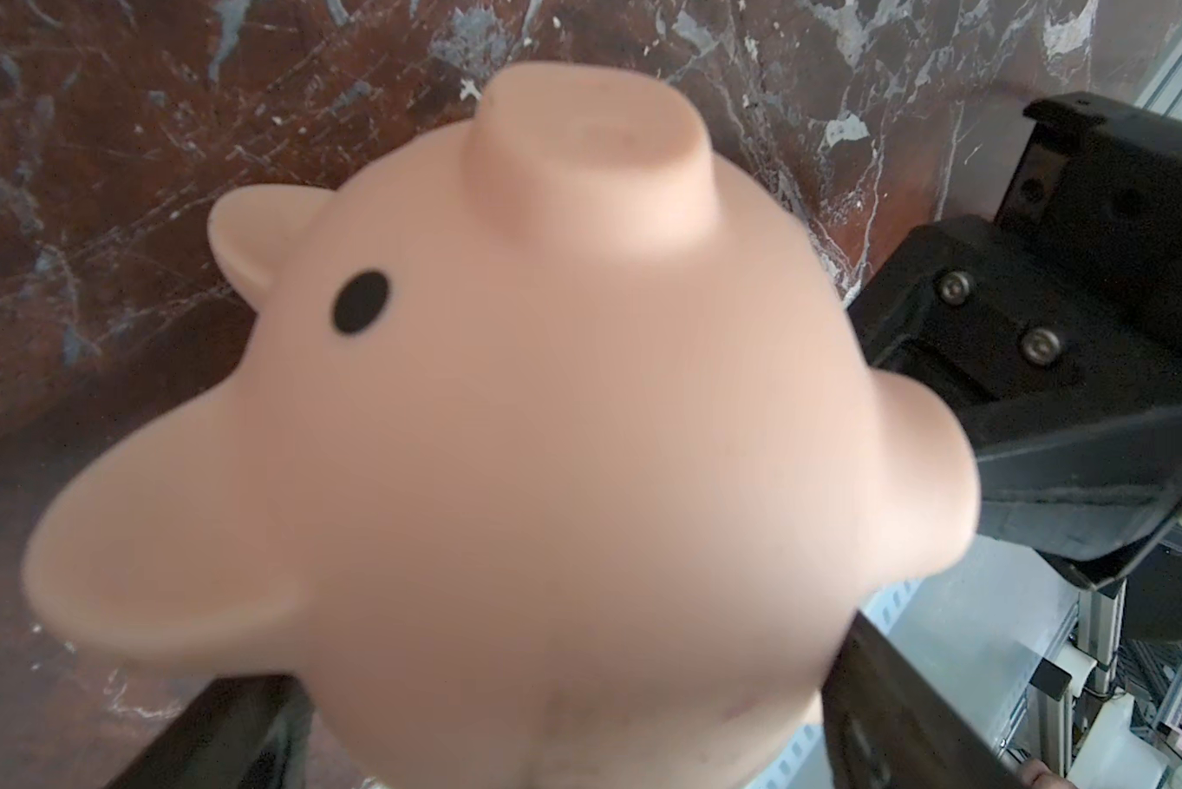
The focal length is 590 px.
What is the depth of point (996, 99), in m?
0.280
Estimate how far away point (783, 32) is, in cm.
19.0
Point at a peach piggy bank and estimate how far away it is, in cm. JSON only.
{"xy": [551, 478], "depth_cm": 6.0}
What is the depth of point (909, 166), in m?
0.250
